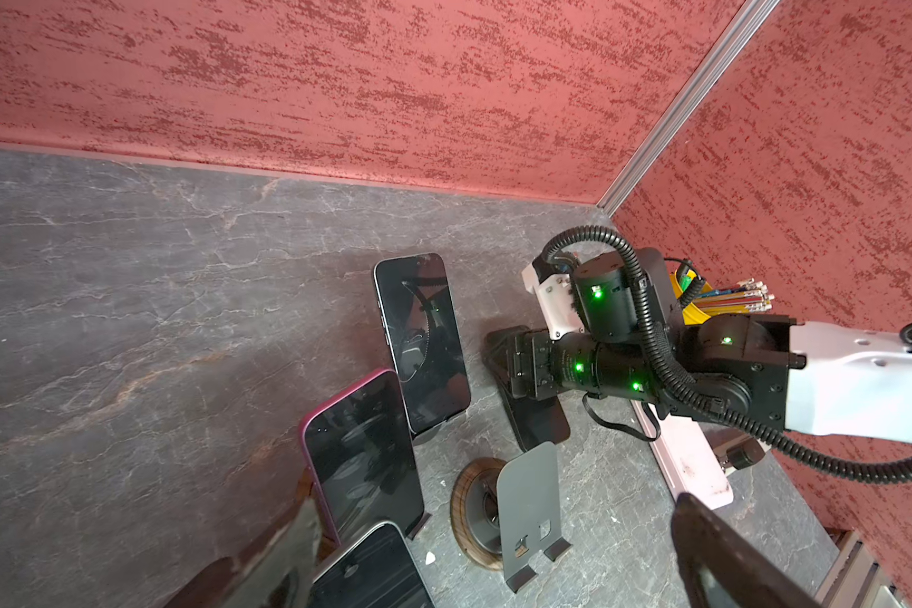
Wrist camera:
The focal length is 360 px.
Q: To extend this photo's scene beyond the held phone at x=535, y=421, continuing away from the gripper, should I add canvas on the right or left edge?
A: Right.
Q: After mirroring the image left-to-right, on which side of the gripper, left or right, would the held phone at x=535, y=421 sit?
A: Left.
